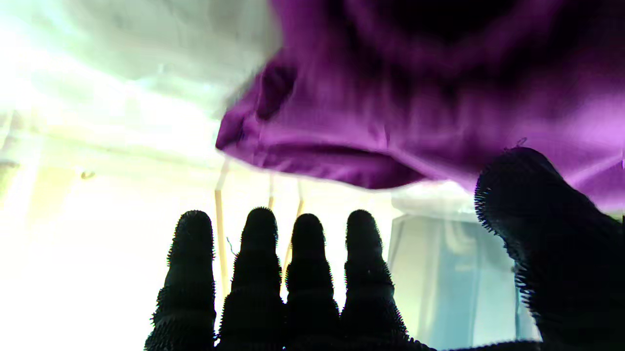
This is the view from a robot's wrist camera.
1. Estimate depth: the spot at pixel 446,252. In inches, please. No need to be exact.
28 in
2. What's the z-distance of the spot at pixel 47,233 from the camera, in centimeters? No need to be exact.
34 cm
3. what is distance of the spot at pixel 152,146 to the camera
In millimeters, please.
219 mm
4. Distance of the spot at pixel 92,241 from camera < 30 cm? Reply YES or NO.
NO
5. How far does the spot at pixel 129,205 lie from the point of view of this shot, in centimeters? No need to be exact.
39 cm
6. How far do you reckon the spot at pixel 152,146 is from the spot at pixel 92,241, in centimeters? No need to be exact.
25 cm
